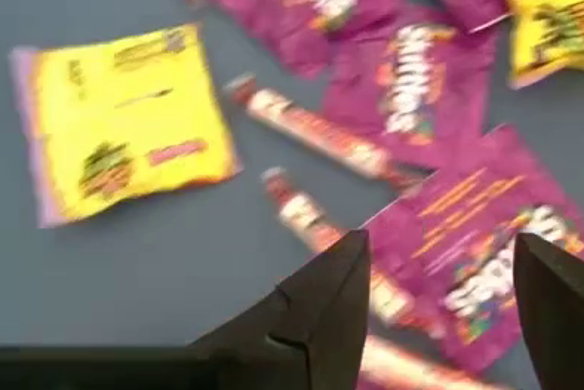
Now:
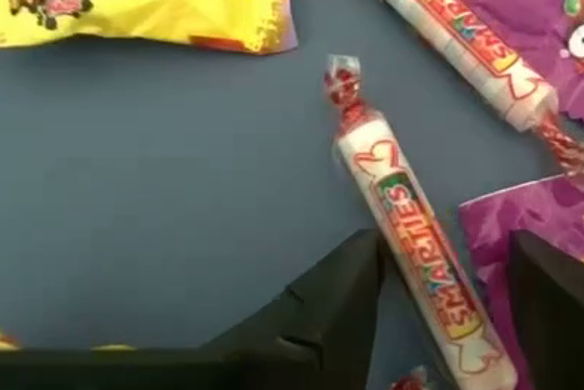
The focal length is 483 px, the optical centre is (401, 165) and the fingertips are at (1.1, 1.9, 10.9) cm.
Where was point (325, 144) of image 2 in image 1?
[271, 218]
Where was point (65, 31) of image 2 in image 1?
[114, 200]
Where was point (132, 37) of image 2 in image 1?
[150, 193]
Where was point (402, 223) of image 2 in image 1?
[326, 243]
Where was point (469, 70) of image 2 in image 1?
[336, 156]
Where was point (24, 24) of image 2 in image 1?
[90, 203]
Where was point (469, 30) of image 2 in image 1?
[330, 135]
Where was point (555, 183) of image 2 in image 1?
[399, 201]
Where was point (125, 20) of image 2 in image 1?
[147, 184]
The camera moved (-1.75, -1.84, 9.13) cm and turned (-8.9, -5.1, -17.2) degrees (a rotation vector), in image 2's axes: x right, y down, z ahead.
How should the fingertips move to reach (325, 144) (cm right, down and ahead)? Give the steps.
Match in image 1: (271, 218)
Lens distortion: small
Without the rotation = (271, 218) rotated by (8.9, 5.1, 17.2) degrees = (317, 110)
Shift in y = 110 - 144 = -34 px
Pixels from centre = 110 - 165 = -55 px
Depth = (focal length * move down - pixels from centre * move ahead) / shift = (483 * (-1.84) - (-55) * 9.13) / (-34) = (-888.72 - (-502.15)) / (-34) = -386.57 / (-34) = 11.4 cm
Right of the camera = (x - centre x) * depth / focal length = (325 - 401) * 11.4 / 483 = -1.8 cm
Down from the camera = (y - centre y) * depth / focal length = (144 - 165) * 11.4 / 483 = -0.5 cm
From the fingertips = (right, down, depth) - fingertips = (-1.8, -0.5, 11.4) - (1.1, 1.9, 10.9) = (-2.9, -2.4, 0.5) cm
Between the fingers? no
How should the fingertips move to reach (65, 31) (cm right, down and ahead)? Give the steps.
Match in image 1: (114, 200)
Lens distortion: small
Without the rotation = (114, 200) rotated by (8.9, 5.1, 17.2) degrees = (179, 49)
Shift in x = 179 - 65 = 114 px
Pixels from centre = 179 - 401 = -222 px
Depth = (focal length * move right - pixels from centre * move ahead) / shift = (483 * (-1.75) - (-222) * 9.13) / 114 = (-845.25 - (-2026.86)) / 114 = 1181.61 / 114 = 10.4 cm
Right of the camera = (x - centre x) * depth / focal length = (65 - 401) * 10.4 / 483 = -7.2 cm
Down from the camera = (y - centre y) * depth / focal length = (31 - 165) * 10.4 / 483 = -2.9 cm
From the fingertips = (right, down, depth) - fingertips = (-7.2, -2.9, 10.4) - (1.1, 1.9, 10.9) = (-8.3, -4.8, -0.5) cm
Between the fingers? no
